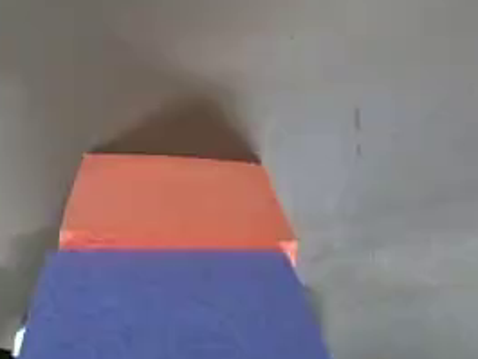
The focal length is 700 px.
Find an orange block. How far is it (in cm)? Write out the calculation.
Position in the image: (132, 201)
Opposite edges: (69, 199), (282, 212)
Apparent size = sqrt((282 - 69)^2 + (212 - 199)^2) = 213 px
Real size ≈ 6.1 cm
Distance = focal length * real size / apparent size = 700 * 6.1 / 213 = 20.0 cm
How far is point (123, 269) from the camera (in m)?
0.156
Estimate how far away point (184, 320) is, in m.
0.140
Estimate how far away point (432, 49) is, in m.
0.226
